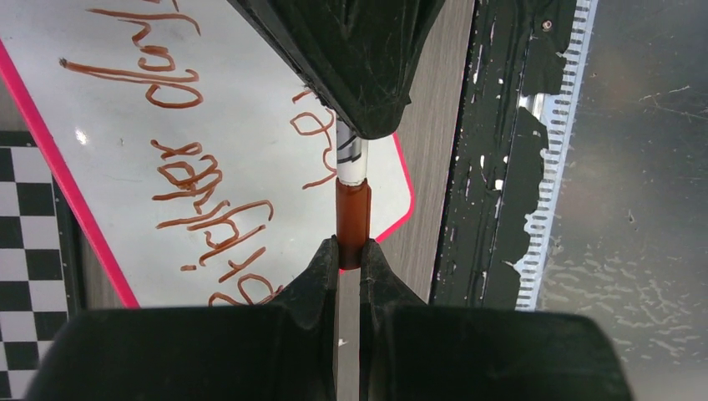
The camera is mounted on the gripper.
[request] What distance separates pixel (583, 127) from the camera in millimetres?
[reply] around 408 millimeters
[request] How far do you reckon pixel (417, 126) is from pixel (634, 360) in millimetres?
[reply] around 418 millimeters
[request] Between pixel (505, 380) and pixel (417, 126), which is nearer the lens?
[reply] pixel (505, 380)
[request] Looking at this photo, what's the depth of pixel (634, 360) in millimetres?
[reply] around 464 millimeters
